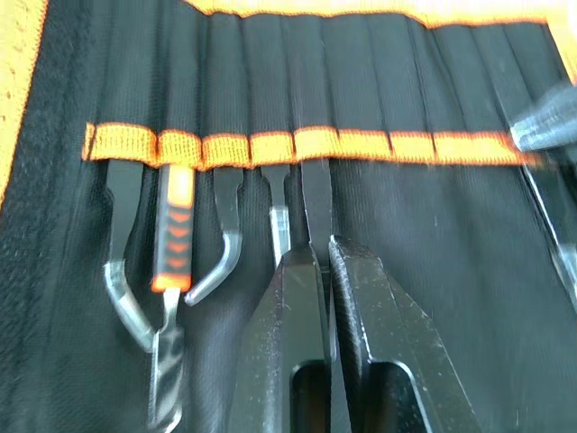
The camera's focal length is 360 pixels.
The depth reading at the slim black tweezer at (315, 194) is 11.1 cm.
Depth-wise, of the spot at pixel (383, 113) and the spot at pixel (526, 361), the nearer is the spot at pixel (526, 361).
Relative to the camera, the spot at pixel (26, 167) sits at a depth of 9.7 cm.
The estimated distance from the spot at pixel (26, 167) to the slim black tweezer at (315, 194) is 8.3 cm.
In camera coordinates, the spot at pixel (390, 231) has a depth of 11.4 cm.
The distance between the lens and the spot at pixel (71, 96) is 10.9 cm.
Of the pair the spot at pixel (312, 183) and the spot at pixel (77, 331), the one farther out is the spot at pixel (312, 183).
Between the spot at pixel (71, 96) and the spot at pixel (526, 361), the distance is 16.2 cm.
